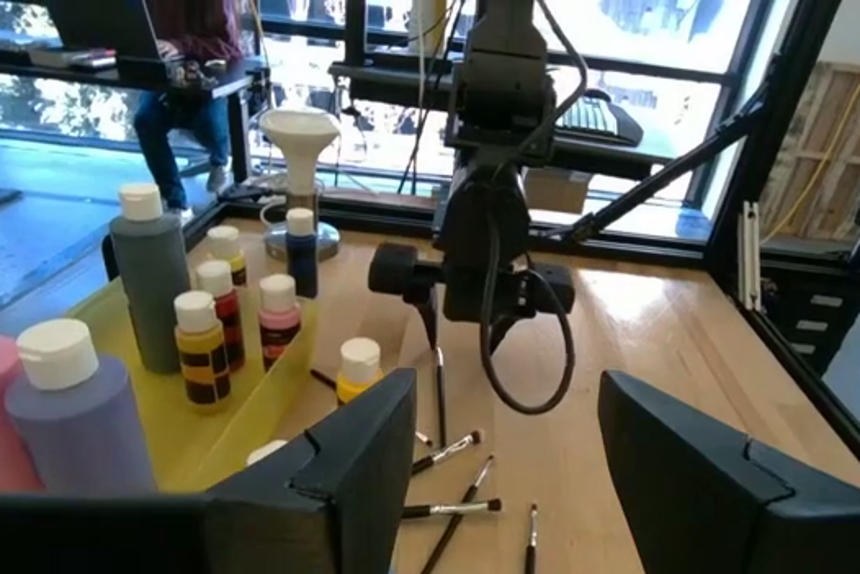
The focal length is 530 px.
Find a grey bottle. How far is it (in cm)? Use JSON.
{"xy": [146, 229], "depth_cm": 40.3}
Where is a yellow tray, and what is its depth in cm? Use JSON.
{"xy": [197, 440], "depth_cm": 40.5}
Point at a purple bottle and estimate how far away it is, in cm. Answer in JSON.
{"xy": [69, 398], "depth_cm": 24.2}
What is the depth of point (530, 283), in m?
0.472
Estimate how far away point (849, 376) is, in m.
2.095
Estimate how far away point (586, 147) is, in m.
1.091
